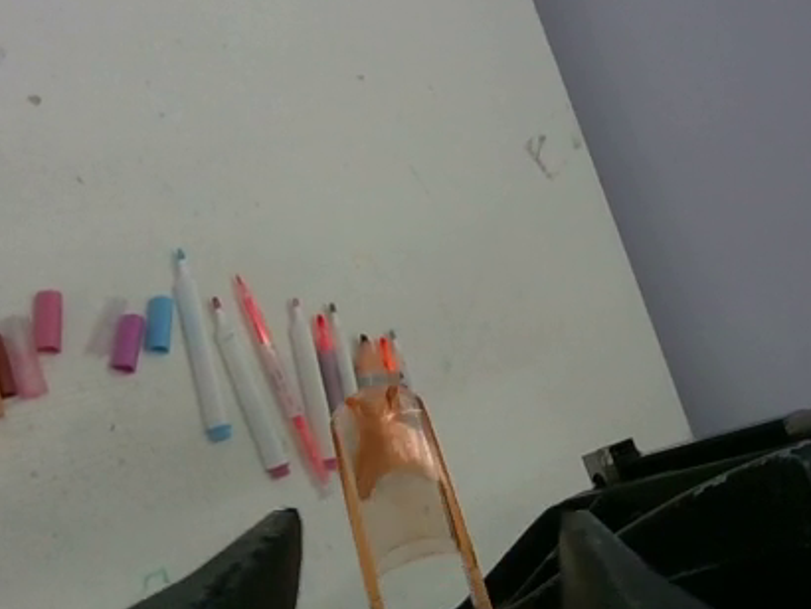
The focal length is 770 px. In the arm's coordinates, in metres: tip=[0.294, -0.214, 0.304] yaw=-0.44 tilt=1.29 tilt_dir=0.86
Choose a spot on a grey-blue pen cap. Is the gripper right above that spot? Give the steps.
Grey-blue pen cap: pixel (161, 309)
Where the gripper would land: (28, 597)
Gap right in the image ≈ 0.038 m
Gap up in the image ≈ 0.156 m
Image right, in the arm's axes = (cos(yaw), sin(yaw)) = (cos(-0.44), sin(-0.44)) = (0.905, -0.426)
Image up, in the arm's axes = (-sin(yaw), cos(yaw)) = (0.426, 0.905)
Move = gap right * image right + gap up * image up = 0.038 * (0.905, -0.426) + 0.156 * (0.426, 0.905) = (0.101, 0.125) m
Target = tip + move = (0.294, -0.214) + (0.101, 0.125) = (0.395, -0.089) m
Distance to move = sqrt(0.101^2 + 0.125^2) = 0.161 m
Lined up (within 0.02 m)? 0.161 >= 0.02, so no
